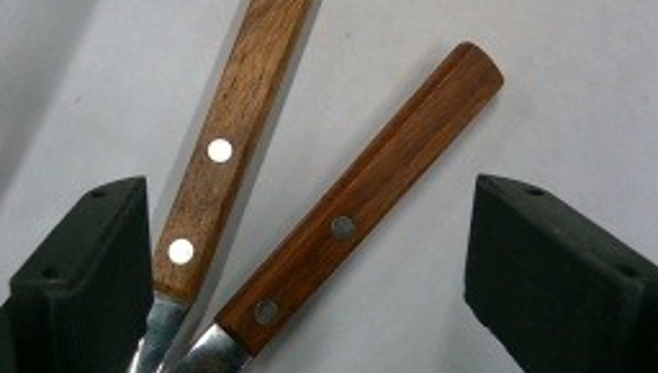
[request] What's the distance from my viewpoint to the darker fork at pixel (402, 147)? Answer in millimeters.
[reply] 144 mm
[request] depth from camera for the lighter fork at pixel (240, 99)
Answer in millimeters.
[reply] 143 mm
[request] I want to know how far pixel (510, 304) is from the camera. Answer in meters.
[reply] 0.096 m
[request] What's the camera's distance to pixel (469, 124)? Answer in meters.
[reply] 0.160 m
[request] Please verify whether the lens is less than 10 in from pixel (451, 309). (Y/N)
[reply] Y
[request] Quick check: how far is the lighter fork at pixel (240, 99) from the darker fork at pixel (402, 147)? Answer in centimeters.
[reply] 4.3 cm
